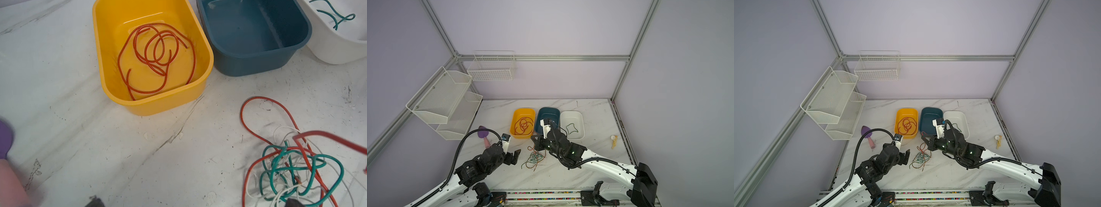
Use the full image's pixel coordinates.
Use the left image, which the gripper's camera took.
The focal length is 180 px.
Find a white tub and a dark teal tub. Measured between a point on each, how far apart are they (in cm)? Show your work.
White tub: pixel (343, 52), depth ≈ 29.5 cm
Dark teal tub: pixel (249, 60), depth ≈ 27.0 cm
Difference across the image ≈ 16.3 cm
Depth difference = 29.5 − 27.0 = 2.5 cm
Straight-line distance = √(difference across the image² + depth difference²) = √(16.3² + 2.5²) = 16.5 cm
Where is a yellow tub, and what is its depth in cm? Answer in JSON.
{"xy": [161, 105], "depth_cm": 26.3}
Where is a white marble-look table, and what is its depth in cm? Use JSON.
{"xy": [56, 88], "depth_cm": 32.5}
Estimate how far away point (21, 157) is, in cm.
27.3
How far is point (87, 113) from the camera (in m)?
0.302
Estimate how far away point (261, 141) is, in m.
0.274
